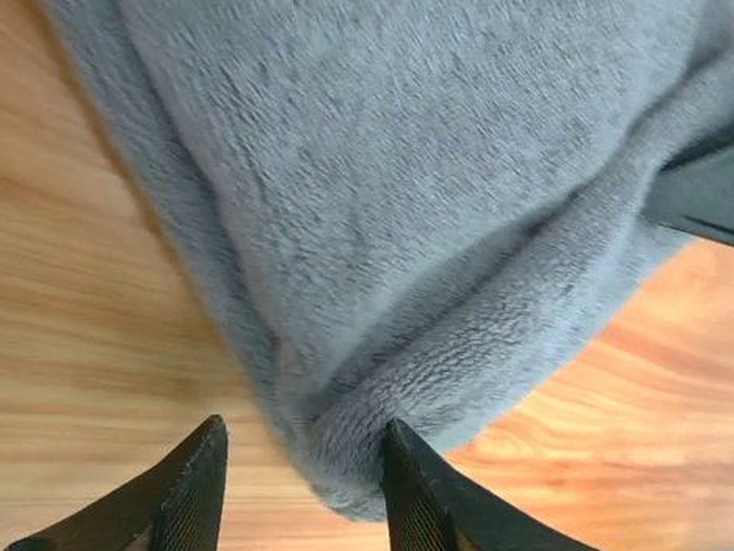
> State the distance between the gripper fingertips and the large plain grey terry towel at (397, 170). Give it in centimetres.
Estimated at 7 cm.
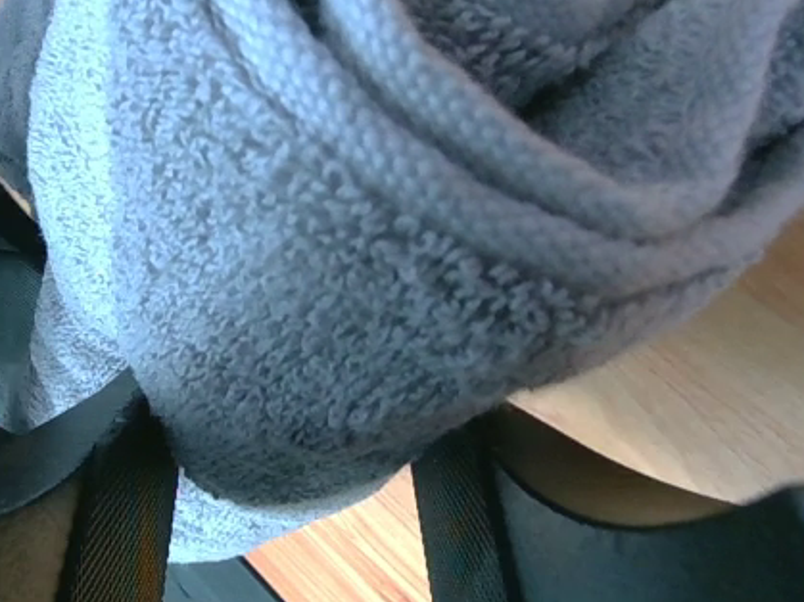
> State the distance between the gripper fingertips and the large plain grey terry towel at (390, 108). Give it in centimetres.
Estimated at 8 cm.
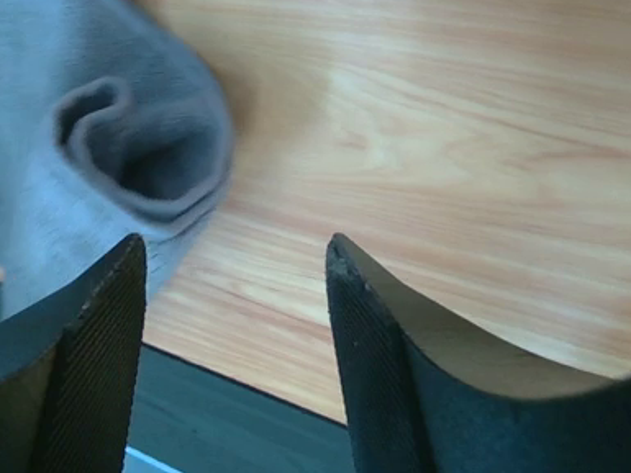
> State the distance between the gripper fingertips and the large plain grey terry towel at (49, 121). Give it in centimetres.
Estimated at 10 cm.
